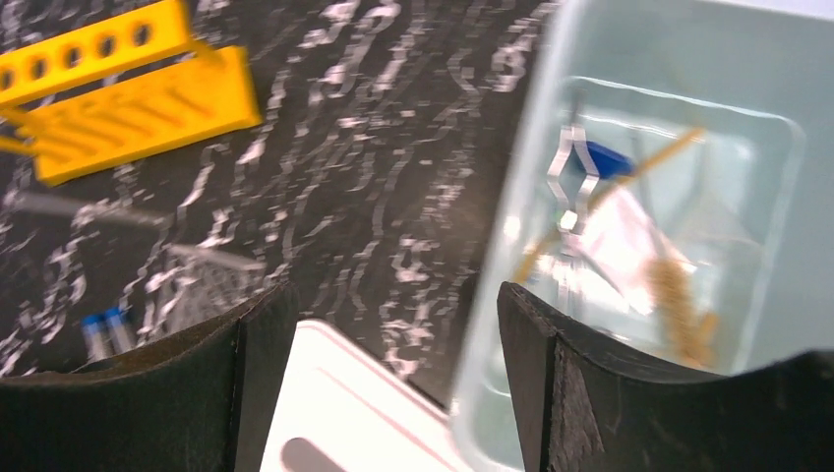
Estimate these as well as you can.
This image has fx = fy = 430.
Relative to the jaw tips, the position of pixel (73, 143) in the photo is higher.
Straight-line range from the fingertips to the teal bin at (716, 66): 0.270 m.
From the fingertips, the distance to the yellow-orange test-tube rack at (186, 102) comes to 0.364 m.
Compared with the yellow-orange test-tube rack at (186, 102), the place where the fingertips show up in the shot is lower.
